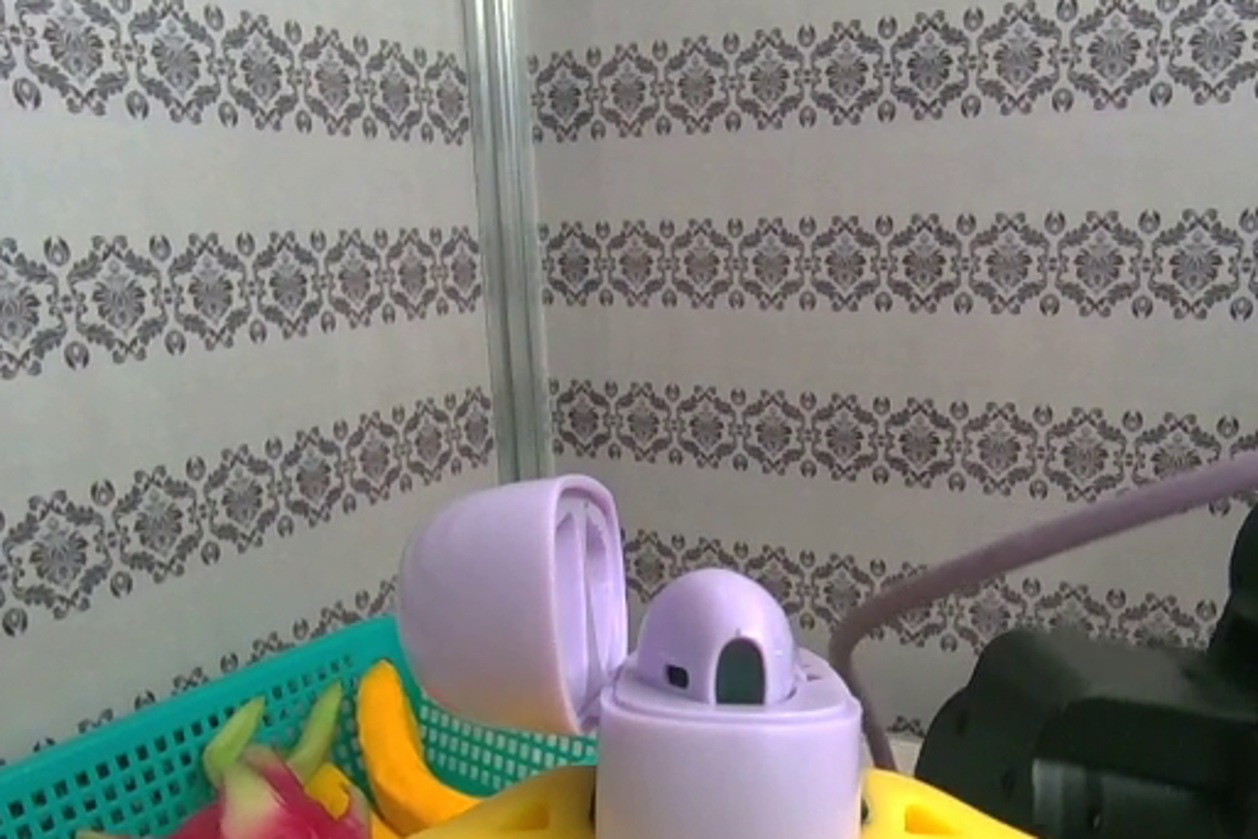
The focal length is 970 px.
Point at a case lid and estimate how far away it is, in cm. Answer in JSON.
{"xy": [513, 604], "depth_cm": 7.7}
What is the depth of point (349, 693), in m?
0.639
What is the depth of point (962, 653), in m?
0.759
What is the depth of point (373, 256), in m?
0.716
